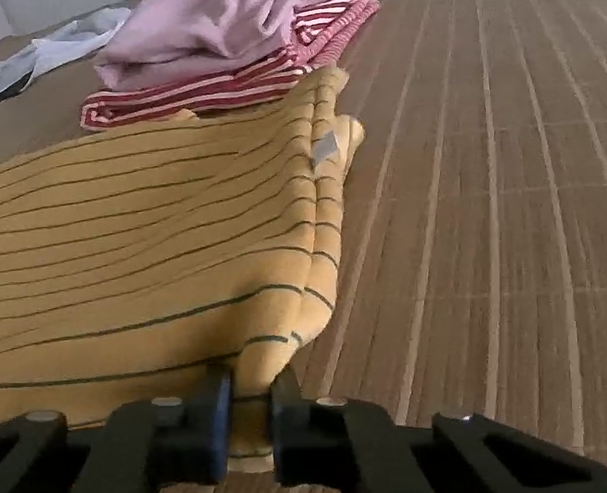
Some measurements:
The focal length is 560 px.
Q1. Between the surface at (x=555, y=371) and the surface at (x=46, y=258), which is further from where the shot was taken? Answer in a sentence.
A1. Of the surface at (x=46, y=258) and the surface at (x=555, y=371), the one farther from the camera is the surface at (x=46, y=258).

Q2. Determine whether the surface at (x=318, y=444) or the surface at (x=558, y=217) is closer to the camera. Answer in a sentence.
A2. Depth-wise, of the surface at (x=318, y=444) and the surface at (x=558, y=217), the nearer is the surface at (x=318, y=444).

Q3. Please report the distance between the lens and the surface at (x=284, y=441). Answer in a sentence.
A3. The surface at (x=284, y=441) appears at a camera distance of 92 mm.

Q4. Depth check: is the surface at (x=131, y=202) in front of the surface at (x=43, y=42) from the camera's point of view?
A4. yes

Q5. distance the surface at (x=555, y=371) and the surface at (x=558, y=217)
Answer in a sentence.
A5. The straight-line distance between the surface at (x=555, y=371) and the surface at (x=558, y=217) is 81 mm.

